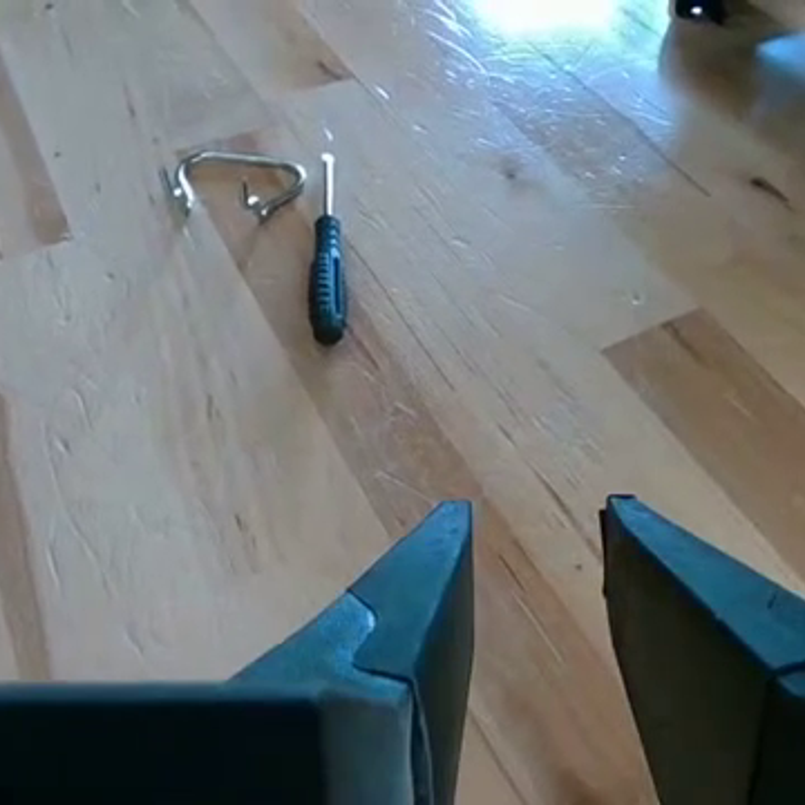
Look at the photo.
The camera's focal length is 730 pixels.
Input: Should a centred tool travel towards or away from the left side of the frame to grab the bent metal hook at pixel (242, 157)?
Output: towards
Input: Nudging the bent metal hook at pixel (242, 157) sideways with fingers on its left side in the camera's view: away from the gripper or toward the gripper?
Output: toward the gripper
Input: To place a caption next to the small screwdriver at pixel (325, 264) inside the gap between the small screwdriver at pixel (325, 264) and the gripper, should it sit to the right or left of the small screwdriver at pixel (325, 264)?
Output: right
